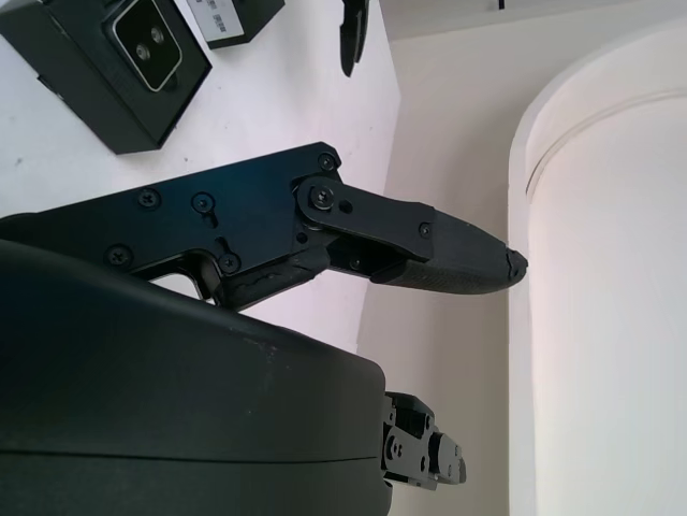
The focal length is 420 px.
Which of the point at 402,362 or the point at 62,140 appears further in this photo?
the point at 402,362

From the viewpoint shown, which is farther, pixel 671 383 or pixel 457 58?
pixel 457 58

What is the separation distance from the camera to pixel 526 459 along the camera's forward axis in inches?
20.03

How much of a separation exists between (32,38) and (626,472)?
2.498 feet

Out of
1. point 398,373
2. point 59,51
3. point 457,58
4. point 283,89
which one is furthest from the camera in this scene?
point 457,58

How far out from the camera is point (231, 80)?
39.7cm

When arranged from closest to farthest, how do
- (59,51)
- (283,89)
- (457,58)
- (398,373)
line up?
(59,51)
(283,89)
(398,373)
(457,58)

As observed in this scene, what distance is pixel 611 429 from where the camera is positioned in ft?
1.97

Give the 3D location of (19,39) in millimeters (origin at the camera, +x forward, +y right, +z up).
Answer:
(207, -164, 108)

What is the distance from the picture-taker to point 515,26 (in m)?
1.03

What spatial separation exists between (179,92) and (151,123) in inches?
1.38

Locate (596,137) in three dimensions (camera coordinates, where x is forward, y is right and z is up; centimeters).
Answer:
(84.2, 49.1, 24.5)

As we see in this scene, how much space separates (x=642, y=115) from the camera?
2.743ft

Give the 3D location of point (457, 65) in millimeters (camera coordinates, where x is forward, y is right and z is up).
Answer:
(1029, 259, 475)

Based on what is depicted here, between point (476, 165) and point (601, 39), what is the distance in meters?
0.42

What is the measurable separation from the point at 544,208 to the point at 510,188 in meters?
0.14

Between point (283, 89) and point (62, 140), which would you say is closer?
point (62, 140)

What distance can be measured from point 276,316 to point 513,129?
2.246ft

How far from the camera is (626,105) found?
853mm

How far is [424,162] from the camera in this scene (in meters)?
0.92

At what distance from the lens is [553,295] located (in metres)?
0.71

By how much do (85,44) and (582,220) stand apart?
785 mm

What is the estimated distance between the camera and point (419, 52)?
42.87 inches
